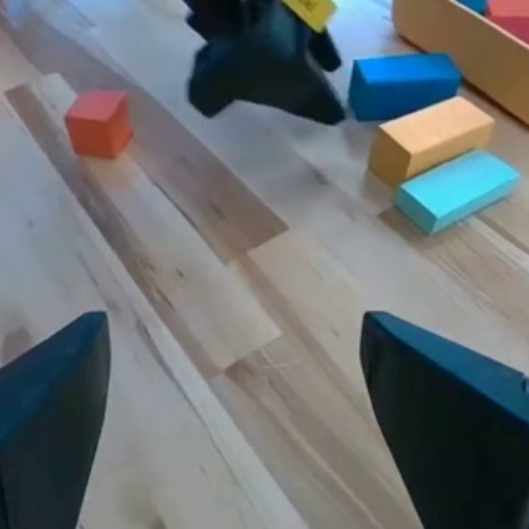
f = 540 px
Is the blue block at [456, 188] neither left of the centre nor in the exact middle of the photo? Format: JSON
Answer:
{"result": "yes"}
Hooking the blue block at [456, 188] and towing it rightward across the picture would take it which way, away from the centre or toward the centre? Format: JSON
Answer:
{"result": "away from the centre"}
